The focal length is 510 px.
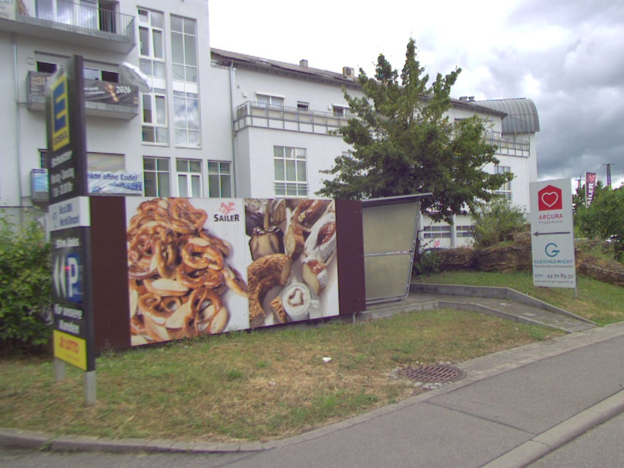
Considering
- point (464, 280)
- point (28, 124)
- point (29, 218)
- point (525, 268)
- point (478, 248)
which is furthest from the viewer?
point (28, 124)

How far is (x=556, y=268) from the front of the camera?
11.5 meters

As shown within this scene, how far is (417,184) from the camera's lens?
13528mm

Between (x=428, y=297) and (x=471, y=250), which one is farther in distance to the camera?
(x=471, y=250)

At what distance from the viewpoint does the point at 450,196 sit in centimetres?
1340

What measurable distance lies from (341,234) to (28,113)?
70.5 feet

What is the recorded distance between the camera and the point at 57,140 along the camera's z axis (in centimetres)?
2550

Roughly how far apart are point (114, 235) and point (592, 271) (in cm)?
1281

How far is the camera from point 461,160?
1461 cm

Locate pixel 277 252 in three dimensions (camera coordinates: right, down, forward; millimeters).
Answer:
(-576, 299, 8699)

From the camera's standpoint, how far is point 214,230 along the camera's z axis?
26.5 feet

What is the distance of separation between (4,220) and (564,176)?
10784mm

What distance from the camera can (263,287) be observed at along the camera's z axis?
8.47 m

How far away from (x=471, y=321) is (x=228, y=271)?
13.7ft

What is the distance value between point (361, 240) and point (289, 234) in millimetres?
2278

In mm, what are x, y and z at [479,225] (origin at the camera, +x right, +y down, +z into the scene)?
(6261, -323, 18669)

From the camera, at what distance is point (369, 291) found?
1066 cm

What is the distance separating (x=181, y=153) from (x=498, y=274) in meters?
20.7

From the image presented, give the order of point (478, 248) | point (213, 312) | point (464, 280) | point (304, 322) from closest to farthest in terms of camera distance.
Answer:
point (213, 312) < point (304, 322) < point (464, 280) < point (478, 248)

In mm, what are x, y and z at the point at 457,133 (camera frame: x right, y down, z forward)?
(3896, -2581, 13420)

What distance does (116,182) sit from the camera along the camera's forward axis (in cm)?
2540

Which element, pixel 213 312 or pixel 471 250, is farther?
pixel 471 250

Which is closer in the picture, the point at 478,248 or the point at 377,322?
the point at 377,322
